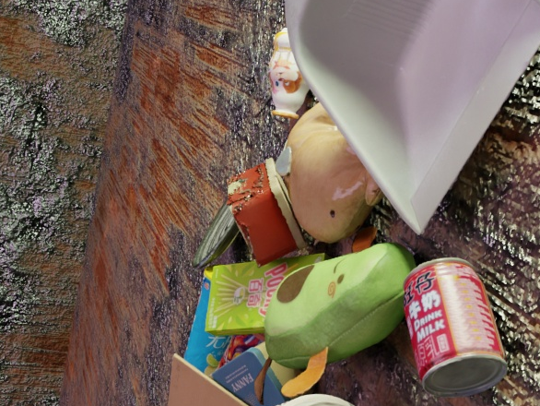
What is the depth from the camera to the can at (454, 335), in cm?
66.4
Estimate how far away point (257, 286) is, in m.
0.970
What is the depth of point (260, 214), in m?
0.969
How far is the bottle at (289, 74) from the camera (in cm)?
107.5
